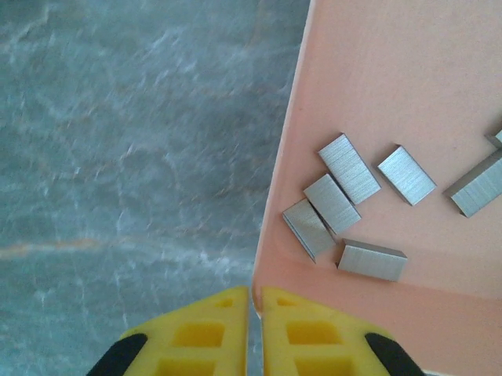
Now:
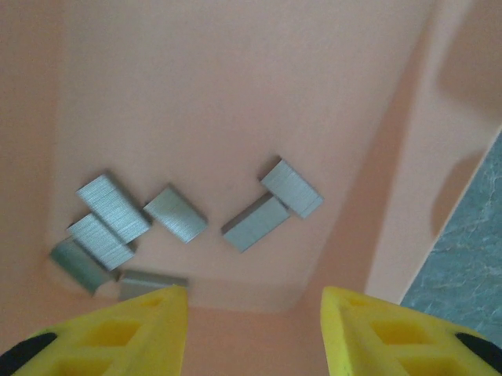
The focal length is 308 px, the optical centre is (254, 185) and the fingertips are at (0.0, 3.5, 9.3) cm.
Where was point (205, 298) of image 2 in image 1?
[420, 273]
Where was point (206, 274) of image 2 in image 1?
[425, 243]
